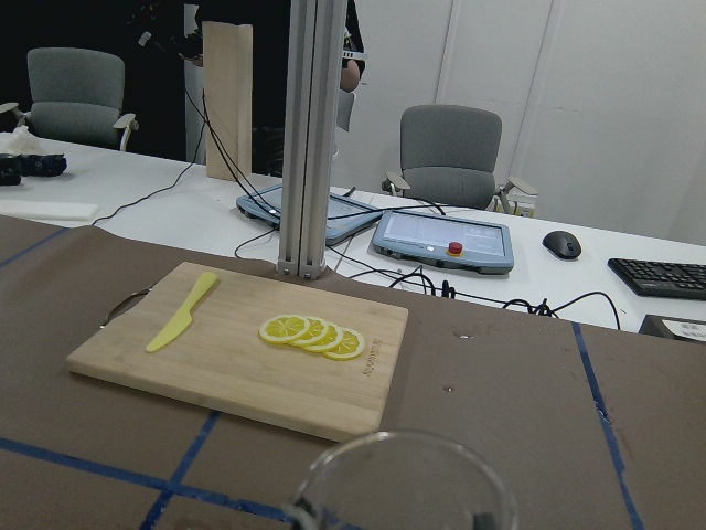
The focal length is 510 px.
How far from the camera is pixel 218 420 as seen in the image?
0.499 metres

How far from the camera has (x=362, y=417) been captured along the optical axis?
1.634 feet

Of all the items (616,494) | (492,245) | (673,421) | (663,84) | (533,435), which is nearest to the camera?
(616,494)

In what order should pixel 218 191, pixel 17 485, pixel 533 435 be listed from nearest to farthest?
pixel 17 485 → pixel 533 435 → pixel 218 191

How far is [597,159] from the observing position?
7.994 ft

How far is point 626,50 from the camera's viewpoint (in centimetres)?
221.8

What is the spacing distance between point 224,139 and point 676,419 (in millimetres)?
1168

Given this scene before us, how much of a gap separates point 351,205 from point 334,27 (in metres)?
0.654

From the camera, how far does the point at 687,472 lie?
0.502 metres

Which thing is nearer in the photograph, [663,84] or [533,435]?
[533,435]

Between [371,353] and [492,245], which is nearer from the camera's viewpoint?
[371,353]

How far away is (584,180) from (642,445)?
2206 millimetres

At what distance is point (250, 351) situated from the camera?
570 millimetres

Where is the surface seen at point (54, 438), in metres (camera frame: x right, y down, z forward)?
(-0.271, 0.159, 0.460)

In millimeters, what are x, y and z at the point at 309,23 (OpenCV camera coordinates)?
(-52, -280, 596)

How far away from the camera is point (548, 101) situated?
236.1 cm

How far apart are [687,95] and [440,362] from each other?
7.553 feet

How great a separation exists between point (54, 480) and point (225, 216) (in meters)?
0.811

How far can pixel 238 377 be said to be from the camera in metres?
0.532

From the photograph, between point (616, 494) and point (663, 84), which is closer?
point (616, 494)

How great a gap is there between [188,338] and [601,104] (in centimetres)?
233.6

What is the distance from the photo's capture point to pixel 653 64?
7.291ft

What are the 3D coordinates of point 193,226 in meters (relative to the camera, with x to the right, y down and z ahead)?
(-0.351, -0.079, 1.115)
